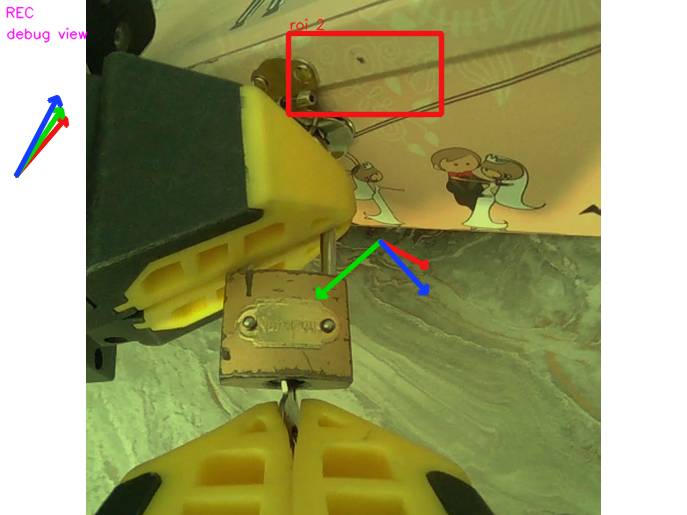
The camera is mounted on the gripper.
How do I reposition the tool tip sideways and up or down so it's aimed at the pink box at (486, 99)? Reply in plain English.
That's 4.4 cm to the right and 6.4 cm up.

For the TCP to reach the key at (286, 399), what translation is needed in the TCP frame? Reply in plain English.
Go 0.2 cm to the left, 0.9 cm up and 0.1 cm back.

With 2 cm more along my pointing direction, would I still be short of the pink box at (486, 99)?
yep

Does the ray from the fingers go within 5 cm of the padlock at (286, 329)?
yep

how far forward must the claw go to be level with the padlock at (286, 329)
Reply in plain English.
Something like 0.5 cm.

